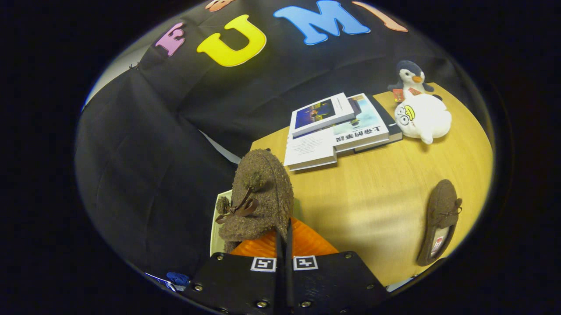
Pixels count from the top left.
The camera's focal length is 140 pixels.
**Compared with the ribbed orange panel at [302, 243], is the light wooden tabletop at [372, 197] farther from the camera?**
Yes

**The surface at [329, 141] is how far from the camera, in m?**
0.396

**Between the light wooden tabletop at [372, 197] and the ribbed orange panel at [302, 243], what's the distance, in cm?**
29.5

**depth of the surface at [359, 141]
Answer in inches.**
13.5

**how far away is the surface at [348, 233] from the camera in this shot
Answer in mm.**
286

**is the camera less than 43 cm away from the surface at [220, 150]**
No

